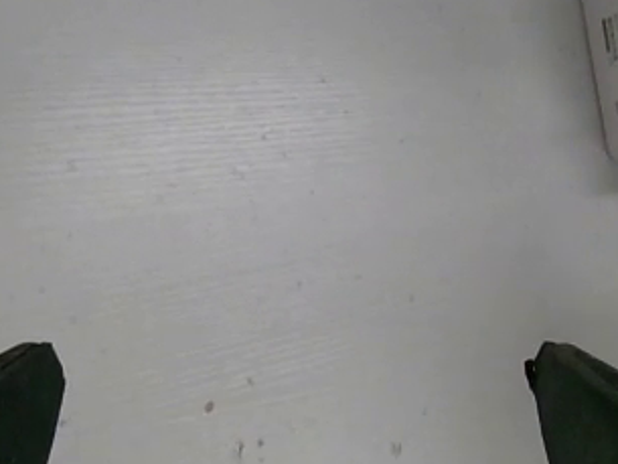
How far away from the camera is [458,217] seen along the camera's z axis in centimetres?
46.5

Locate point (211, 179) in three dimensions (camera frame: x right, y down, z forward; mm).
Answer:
(-50, -27, 410)

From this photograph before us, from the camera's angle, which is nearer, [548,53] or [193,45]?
[193,45]

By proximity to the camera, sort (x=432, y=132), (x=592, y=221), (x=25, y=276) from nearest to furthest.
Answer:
(x=25, y=276), (x=432, y=132), (x=592, y=221)

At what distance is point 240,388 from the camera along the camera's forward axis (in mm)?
400

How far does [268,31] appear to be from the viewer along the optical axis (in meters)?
0.435

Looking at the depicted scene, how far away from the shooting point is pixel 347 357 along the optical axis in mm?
425

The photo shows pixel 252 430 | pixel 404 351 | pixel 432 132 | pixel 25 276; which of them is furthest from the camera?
pixel 432 132

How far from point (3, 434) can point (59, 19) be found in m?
0.310

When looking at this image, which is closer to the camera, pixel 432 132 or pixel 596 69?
pixel 432 132

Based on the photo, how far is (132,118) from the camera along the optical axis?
0.400 meters

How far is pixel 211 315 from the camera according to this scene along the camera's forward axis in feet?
1.312

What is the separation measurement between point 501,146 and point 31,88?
0.270 m

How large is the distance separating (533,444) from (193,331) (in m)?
0.217

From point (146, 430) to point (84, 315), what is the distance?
63 millimetres

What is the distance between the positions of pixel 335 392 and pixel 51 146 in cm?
18.9

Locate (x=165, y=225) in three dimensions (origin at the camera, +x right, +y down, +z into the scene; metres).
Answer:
(-0.071, -0.003, 0.398)

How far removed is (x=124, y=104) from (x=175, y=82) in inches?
1.15

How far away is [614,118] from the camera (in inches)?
19.94

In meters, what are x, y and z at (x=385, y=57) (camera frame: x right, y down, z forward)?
(0.045, -0.100, 0.462)

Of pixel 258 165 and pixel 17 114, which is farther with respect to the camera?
pixel 258 165

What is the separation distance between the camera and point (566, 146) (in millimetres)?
505

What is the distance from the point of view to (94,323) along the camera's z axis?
14.85 inches
